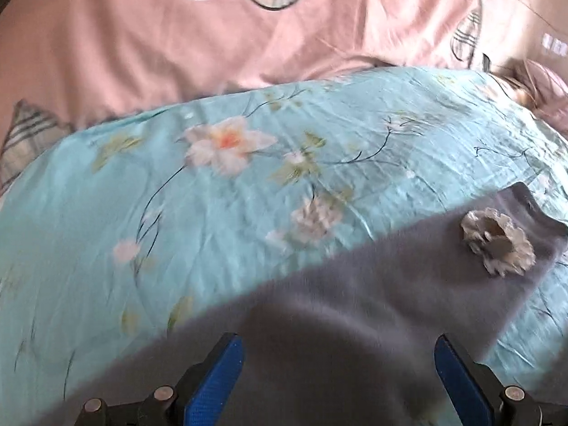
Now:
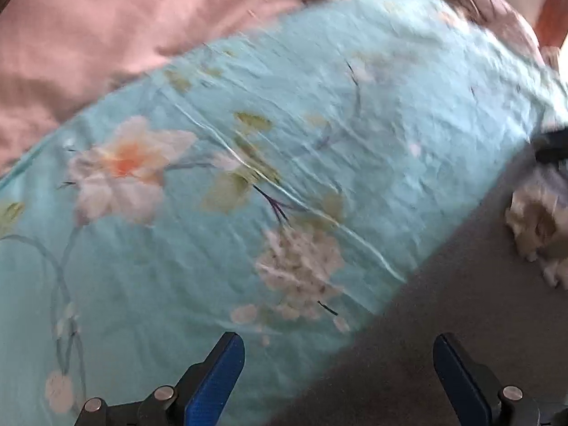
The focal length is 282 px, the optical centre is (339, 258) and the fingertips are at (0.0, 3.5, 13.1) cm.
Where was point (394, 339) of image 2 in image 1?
[357, 264]
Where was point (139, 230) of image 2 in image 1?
[227, 180]
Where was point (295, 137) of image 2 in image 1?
[337, 154]
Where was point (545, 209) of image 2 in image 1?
[497, 224]
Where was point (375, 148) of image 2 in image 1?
[384, 169]
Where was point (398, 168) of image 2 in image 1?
[394, 182]
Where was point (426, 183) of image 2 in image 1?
[410, 193]
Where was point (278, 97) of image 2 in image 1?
[333, 128]
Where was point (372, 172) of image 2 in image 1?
[377, 181]
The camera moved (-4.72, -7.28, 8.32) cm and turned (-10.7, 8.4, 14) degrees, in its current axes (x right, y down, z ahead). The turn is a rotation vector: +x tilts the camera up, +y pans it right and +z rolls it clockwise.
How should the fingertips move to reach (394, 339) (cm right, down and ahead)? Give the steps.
Same point in image 1: (357, 264)
Lens distortion: small
With the camera's turn undone = (357, 264) rotated by (10.7, -8.4, -14) degrees = (310, 212)
Parallax in y = 212 - 339 = -127 px
Pixels from centre = 212 - 258 = -46 px
Depth = (focal length * move down - pixels from centre * move ahead) / parallax = (282 * (-7.28) - (-46) * 8.32) / (-127) = (-2052.96 - (-382.72)) / (-127) = -1670.24 / (-127) = 13.2 cm
Right of the camera ~ 2.7 cm
Down from the camera ~ 3.9 cm
Offset = (right, down, depth) - fingertips = (2.7, 3.9, 13.2) - (0.0, 3.5, 13.1) = (2.7, 0.4, 0.1) cm
Between the fingers? maybe
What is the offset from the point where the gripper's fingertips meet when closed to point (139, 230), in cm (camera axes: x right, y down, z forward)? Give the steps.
Same point in image 1: (227, 180)
Lens distortion: large, but it mostly cancels out here
With the camera's turn undone = (227, 180) rotated by (10.7, -8.4, -14) degrees = (141, 151)
Parallax in y = 151 - 230 = -79 px
Pixels from centre = 151 - 258 = -107 px
Depth = (focal length * move down - pixels from centre * move ahead) / parallax = (282 * (-7.28) - (-107) * 8.32) / (-79) = (-2052.96 - (-890.24)) / (-79) = -1162.72 / (-79) = 14.7 cm
Right of the camera ~ -12.8 cm
Down from the camera ~ -1.8 cm
Offset = (right, down, depth) - fingertips = (-12.8, -1.8, 14.7) - (0.0, 3.5, 13.1) = (-12.8, -5.3, 1.6) cm
Between the fingers? no
